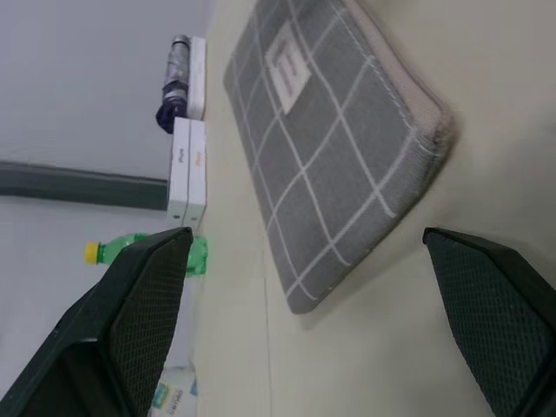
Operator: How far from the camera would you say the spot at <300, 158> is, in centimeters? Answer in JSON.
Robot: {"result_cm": 16.5}
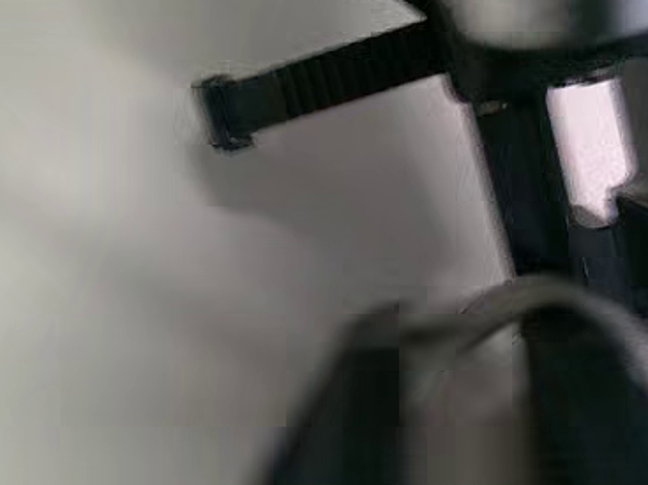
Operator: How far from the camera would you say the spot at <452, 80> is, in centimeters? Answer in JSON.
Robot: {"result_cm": 10.7}
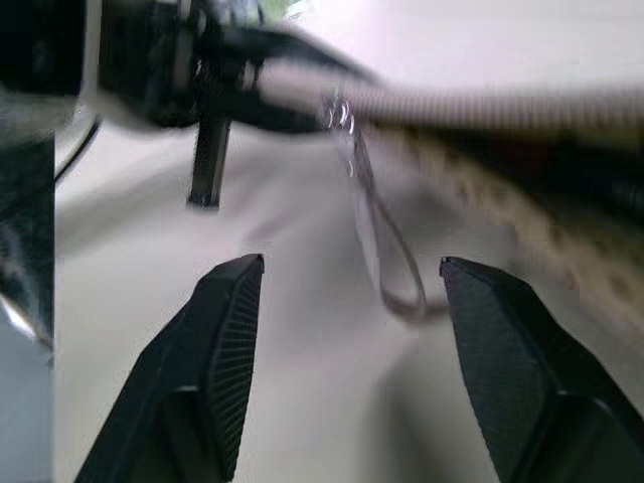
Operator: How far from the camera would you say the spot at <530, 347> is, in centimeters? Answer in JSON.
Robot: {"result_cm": 6.3}
